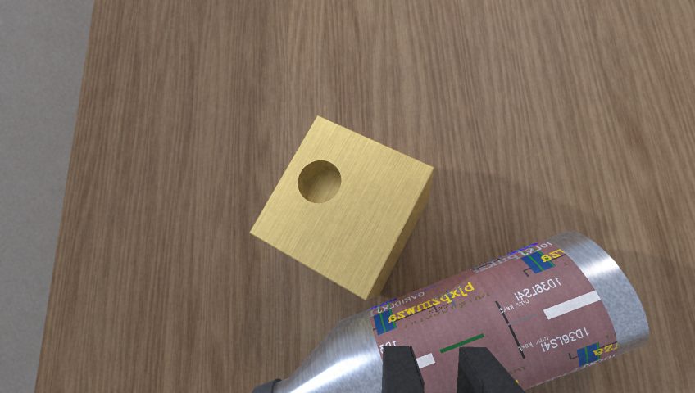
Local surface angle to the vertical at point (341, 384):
62 deg
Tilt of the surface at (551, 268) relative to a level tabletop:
36 deg
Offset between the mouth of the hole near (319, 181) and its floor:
18mm
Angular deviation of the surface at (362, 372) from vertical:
78 deg
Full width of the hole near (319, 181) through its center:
24mm
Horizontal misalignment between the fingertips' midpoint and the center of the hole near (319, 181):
98mm
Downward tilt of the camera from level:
73 deg
